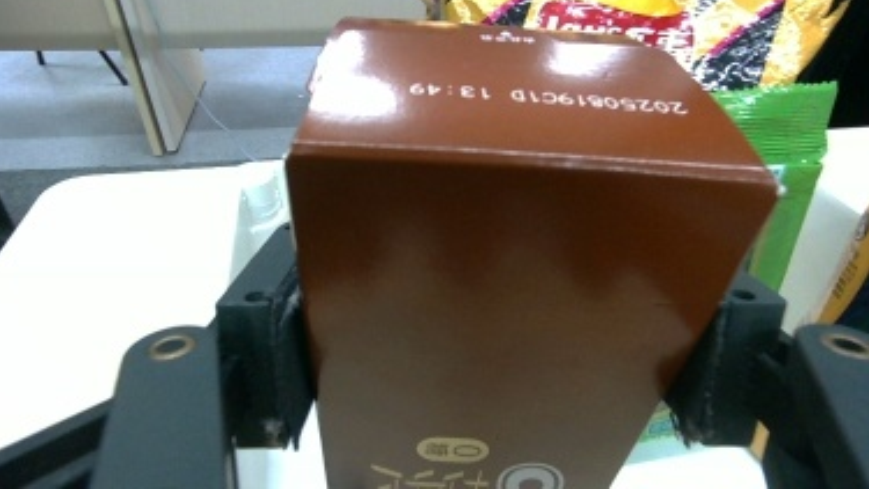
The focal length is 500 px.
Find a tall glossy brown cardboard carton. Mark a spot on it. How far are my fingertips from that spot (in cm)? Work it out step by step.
Where the fingertips would meet: at (477, 245), depth ≈ 11.4 cm
Tall glossy brown cardboard carton: at (524, 281), depth ≈ 6.3 cm
Forward = object depth − fingertip depth = 6.3 − 11.4 = -5.1 cm
Right of the fingertips ≈ 0.2 cm
Down from the fingertips ≈ 0.1 cm
Total distance = √(forward² + right² + down²) = √((-5.1)² + 0.2² + 0.1²) = 5.1 cm
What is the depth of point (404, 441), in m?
0.085
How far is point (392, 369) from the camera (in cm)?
7.4
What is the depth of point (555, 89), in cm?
6.5
